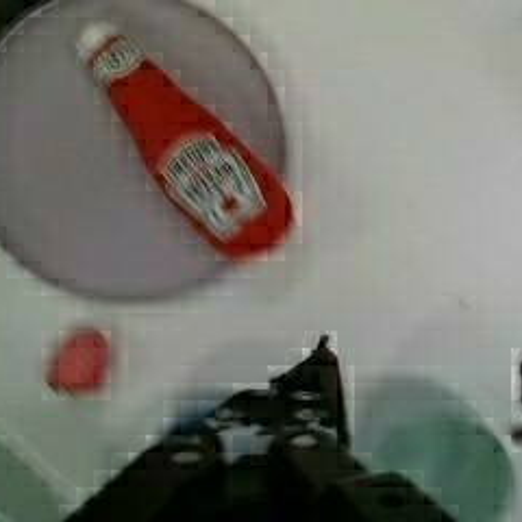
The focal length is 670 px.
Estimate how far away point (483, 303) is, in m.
0.553
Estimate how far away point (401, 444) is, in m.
0.542
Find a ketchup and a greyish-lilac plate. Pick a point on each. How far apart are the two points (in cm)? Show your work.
Ketchup: at (185, 164), depth ≈ 49.7 cm
Greyish-lilac plate: at (38, 185), depth ≈ 52.9 cm
Offset in the image plane ≈ 12.2 cm
Depth offset = 52.9 - 49.7 = 3.2 cm
Straight-line distance = sqrt(offset in the image plane^2 + depth offset^2) = sqrt(12.2^2 + 3.2^2) = 12.6 cm
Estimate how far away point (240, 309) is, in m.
0.548
